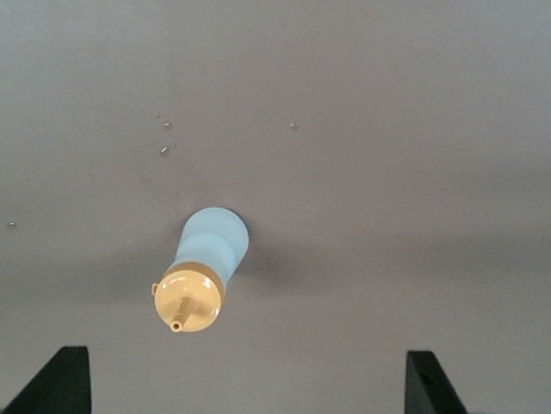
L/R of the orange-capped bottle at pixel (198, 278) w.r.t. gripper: left
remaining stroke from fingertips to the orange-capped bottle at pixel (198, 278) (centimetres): 24.1
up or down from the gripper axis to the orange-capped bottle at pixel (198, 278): down
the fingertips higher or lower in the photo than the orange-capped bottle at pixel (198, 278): lower
